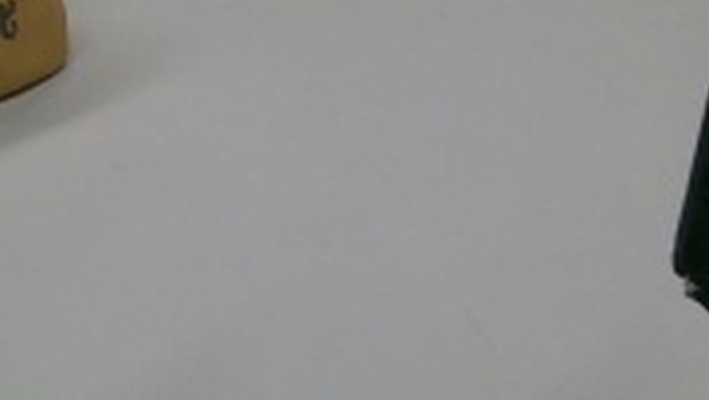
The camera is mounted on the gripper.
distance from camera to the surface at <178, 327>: 0.214 m
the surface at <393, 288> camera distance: 0.227 m
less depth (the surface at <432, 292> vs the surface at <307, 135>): the surface at <432, 292>
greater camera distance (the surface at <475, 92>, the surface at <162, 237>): the surface at <475, 92>
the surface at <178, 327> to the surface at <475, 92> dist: 0.140 m
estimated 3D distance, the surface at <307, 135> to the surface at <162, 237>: 0.064 m
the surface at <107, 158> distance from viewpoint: 0.270 m
